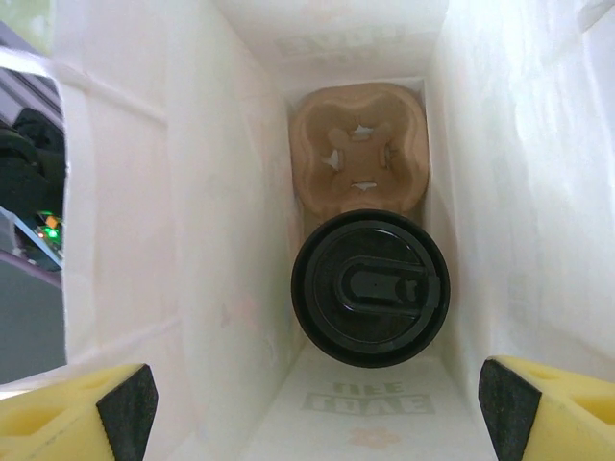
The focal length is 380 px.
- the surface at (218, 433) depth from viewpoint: 16 cm
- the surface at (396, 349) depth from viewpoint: 19 cm
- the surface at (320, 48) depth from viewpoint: 22 cm
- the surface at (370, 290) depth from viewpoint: 20 cm
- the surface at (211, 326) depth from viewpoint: 16 cm
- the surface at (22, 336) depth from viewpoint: 43 cm
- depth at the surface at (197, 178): 16 cm
